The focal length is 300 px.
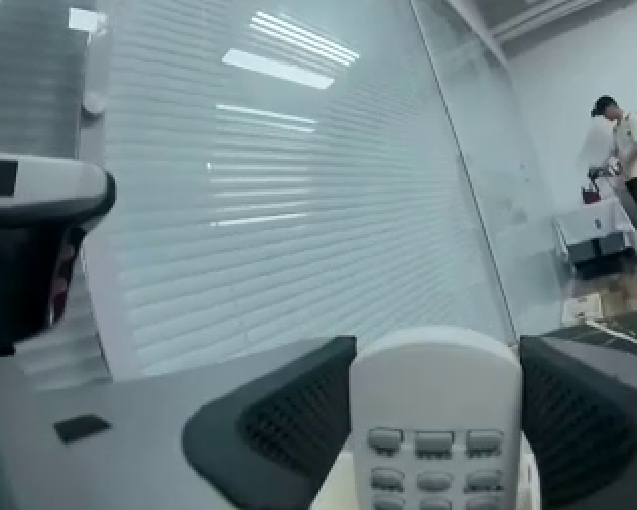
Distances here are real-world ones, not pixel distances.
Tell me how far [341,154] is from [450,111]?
2.317 ft

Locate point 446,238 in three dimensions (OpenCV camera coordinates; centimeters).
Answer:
(37.4, -4.0, 85.9)

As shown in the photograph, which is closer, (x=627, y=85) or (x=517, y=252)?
(x=517, y=252)

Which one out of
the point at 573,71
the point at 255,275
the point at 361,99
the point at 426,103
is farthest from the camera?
the point at 573,71

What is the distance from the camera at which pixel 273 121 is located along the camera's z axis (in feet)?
1.824

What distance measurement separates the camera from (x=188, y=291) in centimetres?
43.8

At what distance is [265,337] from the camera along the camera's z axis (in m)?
0.494

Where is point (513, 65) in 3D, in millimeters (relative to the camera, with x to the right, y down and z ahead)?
(2082, -2151, 2525)

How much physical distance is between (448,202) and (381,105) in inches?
14.94

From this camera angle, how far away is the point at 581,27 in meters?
1.809

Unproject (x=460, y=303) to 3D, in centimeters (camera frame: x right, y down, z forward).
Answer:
(40.5, 15.7, 84.3)

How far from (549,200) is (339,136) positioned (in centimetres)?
260.6

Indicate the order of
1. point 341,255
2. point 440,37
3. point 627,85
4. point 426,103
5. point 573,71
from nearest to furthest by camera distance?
point 341,255
point 426,103
point 440,37
point 627,85
point 573,71

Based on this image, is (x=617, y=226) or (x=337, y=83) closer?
(x=337, y=83)

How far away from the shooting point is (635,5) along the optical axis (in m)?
1.261

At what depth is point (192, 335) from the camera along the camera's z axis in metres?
0.431

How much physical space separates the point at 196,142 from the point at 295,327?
32.5 cm

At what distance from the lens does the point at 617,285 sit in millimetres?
1743

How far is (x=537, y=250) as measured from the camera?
5.005 ft

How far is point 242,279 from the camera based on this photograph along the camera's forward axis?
1.604ft

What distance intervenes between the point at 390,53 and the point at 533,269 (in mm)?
1324

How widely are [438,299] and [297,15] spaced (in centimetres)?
81.0

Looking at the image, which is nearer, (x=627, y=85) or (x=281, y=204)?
(x=281, y=204)
